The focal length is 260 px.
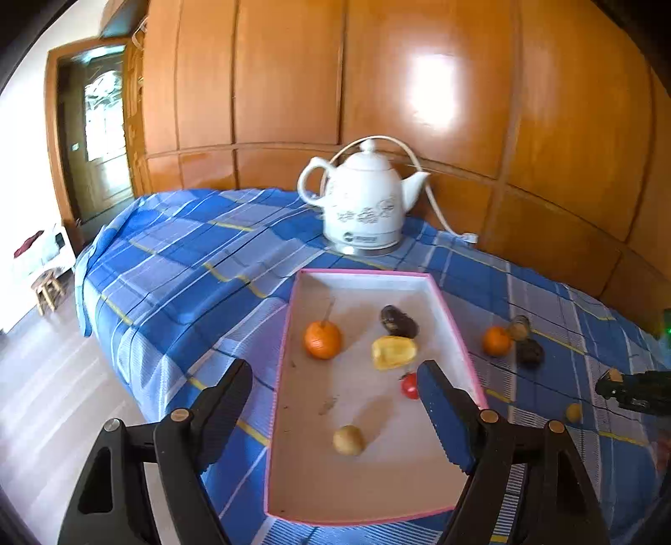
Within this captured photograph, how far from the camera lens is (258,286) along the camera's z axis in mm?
365

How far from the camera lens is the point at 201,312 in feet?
0.95

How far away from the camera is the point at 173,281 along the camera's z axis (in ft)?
1.24

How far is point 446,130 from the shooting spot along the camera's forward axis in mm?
430

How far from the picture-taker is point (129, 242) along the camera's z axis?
502mm

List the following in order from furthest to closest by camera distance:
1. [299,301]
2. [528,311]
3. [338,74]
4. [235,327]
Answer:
[338,74]
[528,311]
[299,301]
[235,327]

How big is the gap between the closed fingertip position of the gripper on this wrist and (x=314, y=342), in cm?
12.8

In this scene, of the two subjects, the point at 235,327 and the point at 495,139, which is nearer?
the point at 235,327

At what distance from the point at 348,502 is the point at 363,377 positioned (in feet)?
0.42

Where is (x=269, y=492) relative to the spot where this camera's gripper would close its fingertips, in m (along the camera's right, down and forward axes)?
(-0.046, 0.109, 0.009)

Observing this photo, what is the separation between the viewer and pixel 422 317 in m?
0.33

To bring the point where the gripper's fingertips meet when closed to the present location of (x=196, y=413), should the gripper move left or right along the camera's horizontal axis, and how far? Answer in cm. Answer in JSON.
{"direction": "left", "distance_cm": 4.6}

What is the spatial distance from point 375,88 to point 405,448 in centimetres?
65.0

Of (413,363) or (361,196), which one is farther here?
(361,196)

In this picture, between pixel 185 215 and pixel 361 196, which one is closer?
pixel 361 196

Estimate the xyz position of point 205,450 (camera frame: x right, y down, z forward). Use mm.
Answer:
(-40, 49, 61)

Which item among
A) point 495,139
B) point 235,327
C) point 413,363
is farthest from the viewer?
point 495,139

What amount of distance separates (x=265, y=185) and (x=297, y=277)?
1.773 ft

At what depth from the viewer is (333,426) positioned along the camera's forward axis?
0.21 m

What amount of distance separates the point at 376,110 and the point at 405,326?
0.49 metres

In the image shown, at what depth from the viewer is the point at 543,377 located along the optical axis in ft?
0.82

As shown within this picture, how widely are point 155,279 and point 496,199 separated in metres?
0.70

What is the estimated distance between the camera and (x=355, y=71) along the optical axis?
17.00 inches

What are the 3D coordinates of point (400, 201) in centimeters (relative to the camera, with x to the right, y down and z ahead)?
(11.5, -15.8, 41.8)

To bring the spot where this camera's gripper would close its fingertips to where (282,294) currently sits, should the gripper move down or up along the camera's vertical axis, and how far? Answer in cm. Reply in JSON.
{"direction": "up", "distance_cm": 3.3}

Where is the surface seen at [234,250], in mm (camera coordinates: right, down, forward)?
(-176, -74, 430)

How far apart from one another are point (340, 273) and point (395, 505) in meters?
0.29
